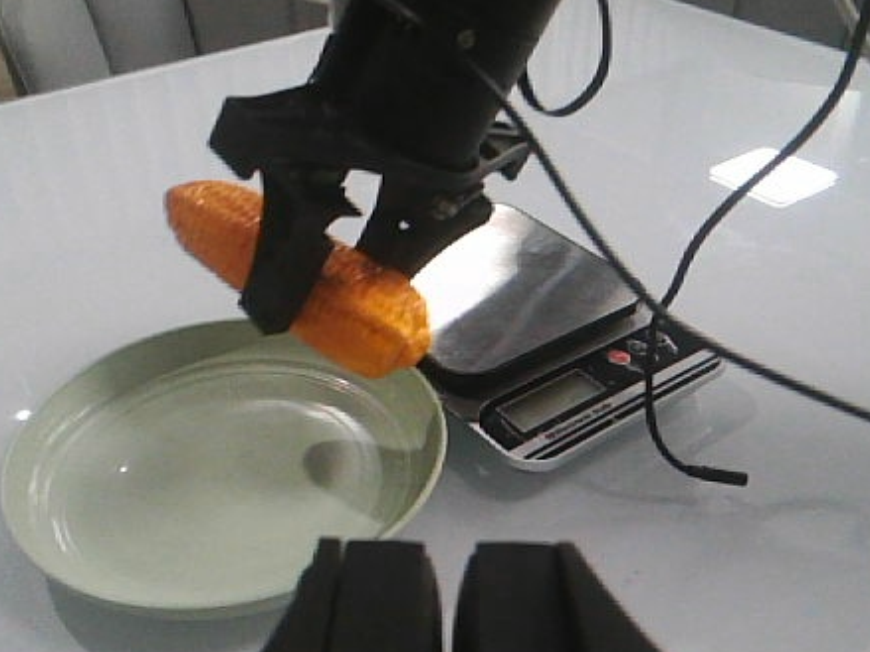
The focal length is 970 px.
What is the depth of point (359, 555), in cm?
10.8
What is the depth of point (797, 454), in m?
0.48
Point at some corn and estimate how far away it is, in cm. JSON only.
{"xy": [361, 316], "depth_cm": 38.6}
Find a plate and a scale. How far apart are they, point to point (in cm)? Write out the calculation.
Plate: pixel (177, 484), depth ≈ 45.2 cm
Scale: pixel (534, 361), depth ≈ 48.9 cm
Offset across the image ≈ 17.9 cm
Depth offset = 48.9 - 45.2 = 3.7 cm
Straight-line distance = sqrt(offset across the image^2 + depth offset^2) = sqrt(17.9^2 + 3.7^2) = 18.3 cm
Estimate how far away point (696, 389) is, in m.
0.50
